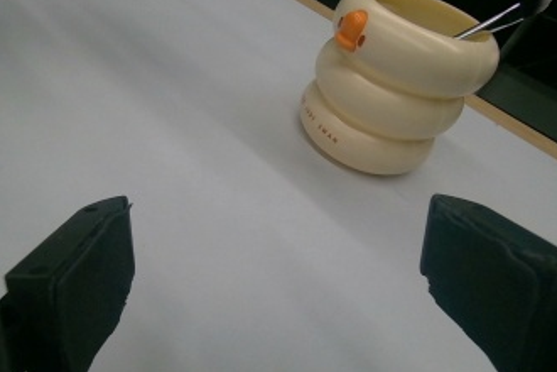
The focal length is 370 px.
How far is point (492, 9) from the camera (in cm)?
133.8
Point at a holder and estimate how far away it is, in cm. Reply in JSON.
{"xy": [390, 83], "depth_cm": 21.1}
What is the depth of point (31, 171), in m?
0.194
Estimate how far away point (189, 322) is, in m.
0.161
